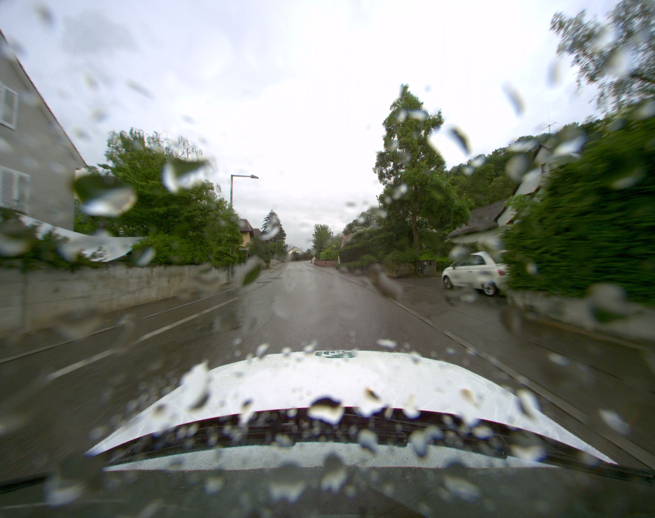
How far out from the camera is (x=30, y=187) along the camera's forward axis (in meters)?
9.13

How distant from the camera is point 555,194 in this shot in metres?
5.24

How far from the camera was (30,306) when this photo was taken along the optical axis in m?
5.51

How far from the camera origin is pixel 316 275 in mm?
25378

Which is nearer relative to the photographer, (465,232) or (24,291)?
(24,291)

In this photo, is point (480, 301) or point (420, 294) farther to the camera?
point (420, 294)

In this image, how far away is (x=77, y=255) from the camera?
6.37m

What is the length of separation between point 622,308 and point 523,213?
9.51 ft

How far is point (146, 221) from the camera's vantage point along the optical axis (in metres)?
10.9

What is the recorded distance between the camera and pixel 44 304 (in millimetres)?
5772

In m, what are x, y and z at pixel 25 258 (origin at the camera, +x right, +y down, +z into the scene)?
(-6.83, 0.03, 5.46)

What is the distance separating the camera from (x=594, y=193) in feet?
13.5

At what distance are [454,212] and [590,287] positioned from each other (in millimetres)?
16129

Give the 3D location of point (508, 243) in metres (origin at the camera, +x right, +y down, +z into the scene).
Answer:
(4.57, -0.35, 6.36)

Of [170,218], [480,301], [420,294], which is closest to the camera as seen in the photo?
[480,301]

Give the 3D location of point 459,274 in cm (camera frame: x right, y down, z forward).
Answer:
(501, 67, 964)

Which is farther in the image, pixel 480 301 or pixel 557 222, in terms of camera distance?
pixel 480 301

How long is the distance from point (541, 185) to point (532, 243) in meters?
1.31

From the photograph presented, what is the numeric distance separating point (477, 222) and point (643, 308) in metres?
29.0

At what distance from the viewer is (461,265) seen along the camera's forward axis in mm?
9562

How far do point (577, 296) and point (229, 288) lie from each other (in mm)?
14848

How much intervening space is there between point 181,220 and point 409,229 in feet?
58.3

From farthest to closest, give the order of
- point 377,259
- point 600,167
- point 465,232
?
point 465,232 → point 377,259 → point 600,167
